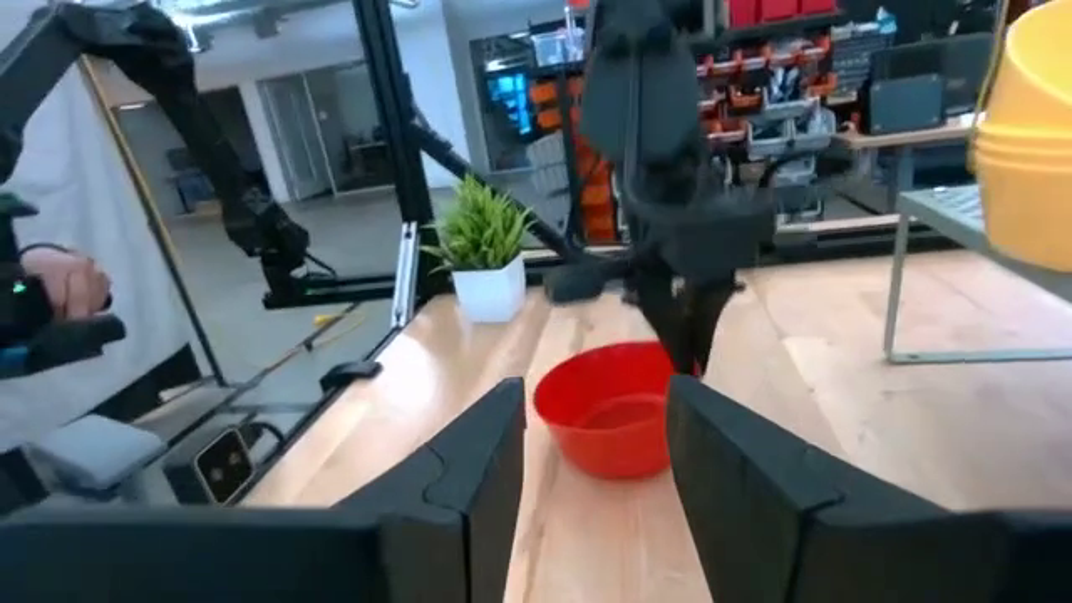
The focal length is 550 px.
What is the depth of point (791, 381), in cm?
43.1
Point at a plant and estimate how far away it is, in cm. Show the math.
Pixel: (481, 226)
Endpoints: (450, 268), (505, 198)
Size in the image = √((505 − 450)² + (268 − 198)²) = 89 px
Real size ≈ 9.9 cm
Depth = focal length × real size / size in the image = 550 × 9.9 / 89 = 61.2 cm
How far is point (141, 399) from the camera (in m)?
2.183
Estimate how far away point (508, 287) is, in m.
0.625
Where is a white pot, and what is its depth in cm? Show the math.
Pixel: (489, 290)
Endpoints: (459, 302), (525, 286)
Size in the image = √((525 − 459)² + (302 − 286)²) = 68 px
Real size ≈ 7.9 cm
Depth = focal length × real size / size in the image = 550 × 7.9 / 68 = 63.9 cm
